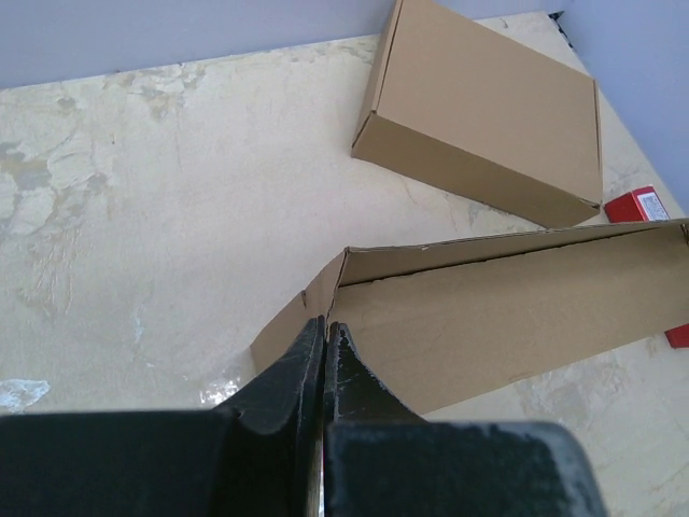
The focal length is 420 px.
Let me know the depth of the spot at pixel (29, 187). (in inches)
12.9 inches.

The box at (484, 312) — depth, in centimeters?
Depth: 22.3 centimeters.

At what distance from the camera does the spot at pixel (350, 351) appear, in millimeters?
Somewhere near 113 millimeters.

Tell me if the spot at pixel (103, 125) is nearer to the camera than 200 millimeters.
no

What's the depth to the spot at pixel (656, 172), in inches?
I'd say 24.9 inches.

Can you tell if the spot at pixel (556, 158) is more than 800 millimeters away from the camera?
no

